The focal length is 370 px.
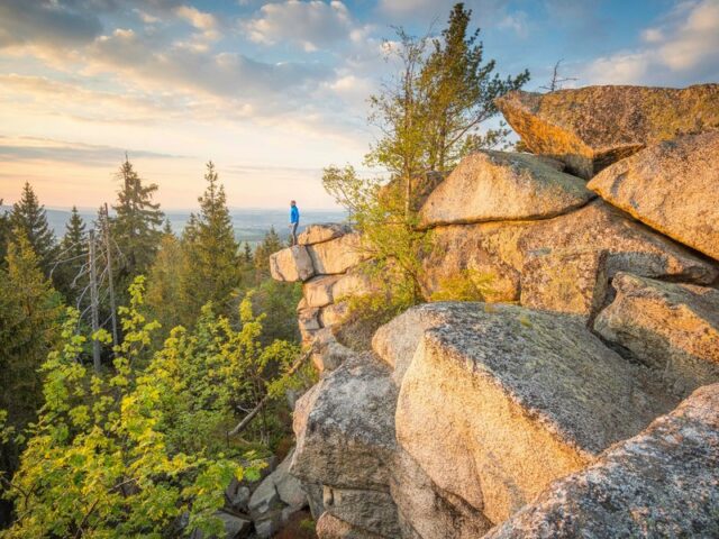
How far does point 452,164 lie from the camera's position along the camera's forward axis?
53.6 ft

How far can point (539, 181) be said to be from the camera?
11422mm

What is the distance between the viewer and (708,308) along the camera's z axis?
263 inches

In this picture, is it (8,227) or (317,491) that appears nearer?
(317,491)

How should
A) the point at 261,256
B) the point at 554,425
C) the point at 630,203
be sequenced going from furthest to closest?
the point at 261,256 > the point at 630,203 > the point at 554,425

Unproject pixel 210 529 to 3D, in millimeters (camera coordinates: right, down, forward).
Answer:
(-2866, 5008, 7098)

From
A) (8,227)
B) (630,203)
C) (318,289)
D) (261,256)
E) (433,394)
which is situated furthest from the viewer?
(261,256)

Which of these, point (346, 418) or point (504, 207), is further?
point (504, 207)

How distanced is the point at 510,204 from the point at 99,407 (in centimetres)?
1305

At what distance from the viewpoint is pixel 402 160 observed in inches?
573

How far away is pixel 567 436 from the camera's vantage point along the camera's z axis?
13.6ft

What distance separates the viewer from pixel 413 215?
14969 mm

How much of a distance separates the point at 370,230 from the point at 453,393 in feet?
31.0

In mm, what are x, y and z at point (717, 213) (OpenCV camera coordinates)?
(8008, -1245, 8250)

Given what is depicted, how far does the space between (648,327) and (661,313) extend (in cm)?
30

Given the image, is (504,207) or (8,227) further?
(8,227)

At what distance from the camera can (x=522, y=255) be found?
11.6 metres

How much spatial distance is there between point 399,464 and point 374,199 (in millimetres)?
10113

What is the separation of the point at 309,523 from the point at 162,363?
7187 millimetres

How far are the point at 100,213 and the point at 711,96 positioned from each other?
31.6 meters

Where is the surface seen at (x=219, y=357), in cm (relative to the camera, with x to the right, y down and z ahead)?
(-590, 372, 1555)

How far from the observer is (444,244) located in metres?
14.1

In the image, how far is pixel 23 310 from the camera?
661 inches
